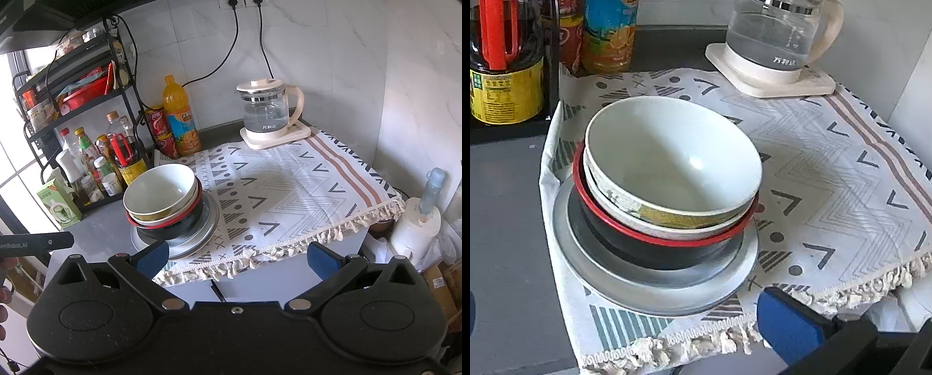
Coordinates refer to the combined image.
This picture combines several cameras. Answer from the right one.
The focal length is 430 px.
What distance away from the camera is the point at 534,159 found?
47.8 cm

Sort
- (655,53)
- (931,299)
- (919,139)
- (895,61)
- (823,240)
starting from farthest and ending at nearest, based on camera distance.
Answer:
(919,139)
(895,61)
(931,299)
(655,53)
(823,240)

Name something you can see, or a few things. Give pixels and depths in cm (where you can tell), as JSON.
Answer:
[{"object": "white bowl", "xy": [675, 155], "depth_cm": 41.2}, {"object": "cloth", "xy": [854, 172], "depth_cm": 60.4}, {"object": "grey-white plate", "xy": [658, 294], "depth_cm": 34.6}, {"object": "patterned bowl", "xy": [652, 215], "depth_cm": 30.0}, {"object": "glass kettle", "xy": [782, 33]}]

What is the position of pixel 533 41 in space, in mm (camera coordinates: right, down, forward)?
(-183, -166, 437)

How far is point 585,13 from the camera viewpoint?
0.57 m

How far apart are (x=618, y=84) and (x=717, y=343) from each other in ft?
1.32

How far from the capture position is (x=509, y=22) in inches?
16.15

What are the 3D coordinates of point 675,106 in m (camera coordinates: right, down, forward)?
(-0.023, -0.076, 0.399)

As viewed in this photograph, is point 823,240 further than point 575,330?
Yes

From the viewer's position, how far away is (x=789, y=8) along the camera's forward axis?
1.964 ft

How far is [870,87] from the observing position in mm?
1147

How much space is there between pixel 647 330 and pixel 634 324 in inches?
0.47

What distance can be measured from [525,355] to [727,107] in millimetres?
451

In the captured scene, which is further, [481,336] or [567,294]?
[567,294]

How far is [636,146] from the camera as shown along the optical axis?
39.5 centimetres

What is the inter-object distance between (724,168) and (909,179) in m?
0.40

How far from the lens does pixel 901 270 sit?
51.6 centimetres

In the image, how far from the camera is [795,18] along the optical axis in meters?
0.61
